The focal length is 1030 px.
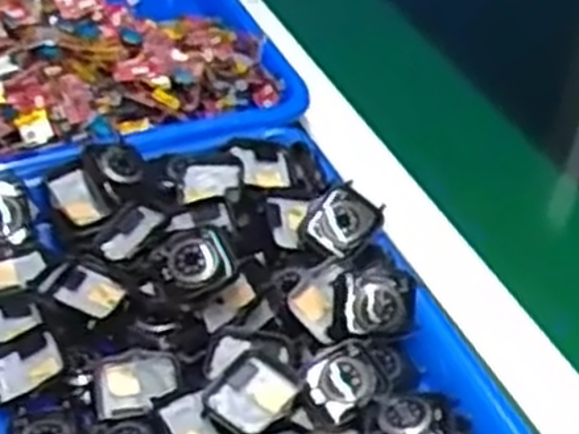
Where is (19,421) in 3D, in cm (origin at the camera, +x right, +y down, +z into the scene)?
(-13.1, 9.9, 49.1)

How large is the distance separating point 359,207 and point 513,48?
0.601 metres

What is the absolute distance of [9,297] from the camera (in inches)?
21.47

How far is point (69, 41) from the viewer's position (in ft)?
2.193

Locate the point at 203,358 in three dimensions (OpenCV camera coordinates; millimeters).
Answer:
(-44, 72, 521)

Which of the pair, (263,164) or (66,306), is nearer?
(66,306)

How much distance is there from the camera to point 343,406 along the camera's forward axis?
0.496 metres

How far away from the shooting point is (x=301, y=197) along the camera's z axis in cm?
59.4

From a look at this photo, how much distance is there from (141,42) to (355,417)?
0.302 metres

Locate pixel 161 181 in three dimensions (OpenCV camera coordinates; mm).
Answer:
(-74, -20, 598)

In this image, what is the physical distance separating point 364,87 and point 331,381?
64.0cm

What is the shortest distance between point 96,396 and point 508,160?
794mm

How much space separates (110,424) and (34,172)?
7.15 inches

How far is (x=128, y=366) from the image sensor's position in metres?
0.505

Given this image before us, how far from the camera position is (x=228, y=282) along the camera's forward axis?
535 millimetres

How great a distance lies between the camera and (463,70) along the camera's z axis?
1.133m

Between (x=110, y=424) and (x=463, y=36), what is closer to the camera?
(x=110, y=424)

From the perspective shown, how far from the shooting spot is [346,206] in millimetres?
571

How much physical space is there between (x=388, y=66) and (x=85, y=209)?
1.790 ft

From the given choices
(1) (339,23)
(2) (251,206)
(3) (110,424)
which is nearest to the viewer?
(3) (110,424)

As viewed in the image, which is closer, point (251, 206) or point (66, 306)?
point (66, 306)

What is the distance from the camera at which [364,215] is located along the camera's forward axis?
0.573m

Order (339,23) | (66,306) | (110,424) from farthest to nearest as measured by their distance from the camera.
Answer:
(339,23)
(66,306)
(110,424)
